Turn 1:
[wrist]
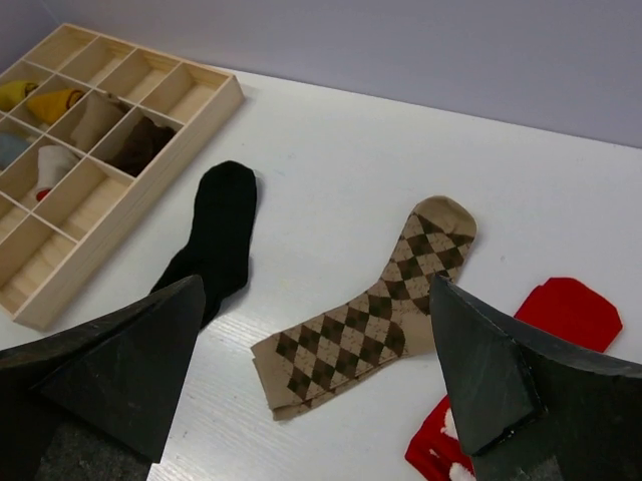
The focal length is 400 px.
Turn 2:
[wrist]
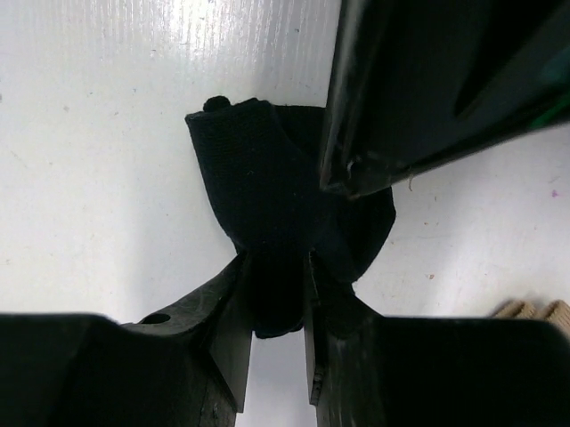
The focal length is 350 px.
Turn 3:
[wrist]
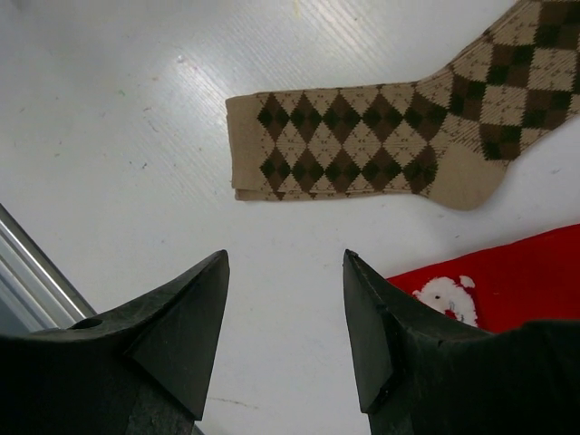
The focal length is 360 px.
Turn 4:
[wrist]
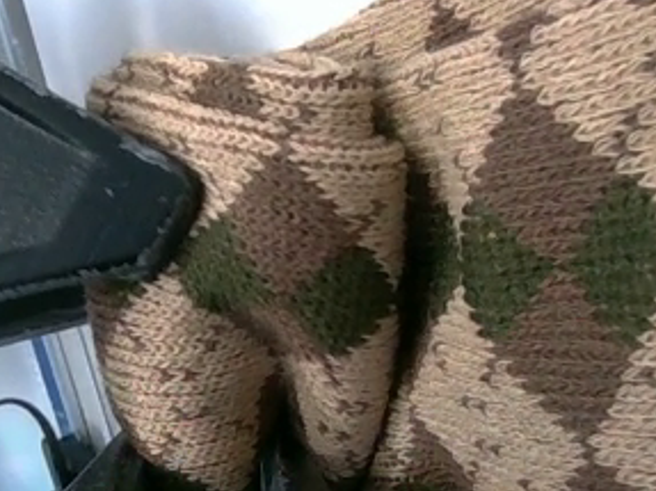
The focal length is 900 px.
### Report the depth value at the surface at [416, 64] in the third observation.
Approximately 24.6 cm

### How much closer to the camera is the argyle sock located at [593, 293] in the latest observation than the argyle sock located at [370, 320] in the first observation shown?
34.5 cm

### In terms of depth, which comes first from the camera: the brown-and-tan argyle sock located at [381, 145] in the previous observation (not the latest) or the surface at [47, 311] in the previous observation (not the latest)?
The brown-and-tan argyle sock located at [381, 145] in the previous observation (not the latest)

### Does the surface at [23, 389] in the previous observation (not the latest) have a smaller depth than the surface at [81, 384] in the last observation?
Yes

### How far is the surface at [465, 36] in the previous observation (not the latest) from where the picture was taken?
Approximately 23.4 cm

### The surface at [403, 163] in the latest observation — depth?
Approximately 10.5 cm

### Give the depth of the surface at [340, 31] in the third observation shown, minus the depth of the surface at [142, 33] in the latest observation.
8.0 cm

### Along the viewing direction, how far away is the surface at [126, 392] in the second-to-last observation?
Approximately 6.4 cm

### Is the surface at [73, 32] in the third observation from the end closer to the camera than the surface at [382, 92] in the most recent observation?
No

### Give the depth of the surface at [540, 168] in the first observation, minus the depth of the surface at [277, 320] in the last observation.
39.0 cm

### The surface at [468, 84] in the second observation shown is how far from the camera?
Approximately 6.0 cm

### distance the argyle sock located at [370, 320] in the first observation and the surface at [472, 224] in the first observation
Approximately 15.9 cm

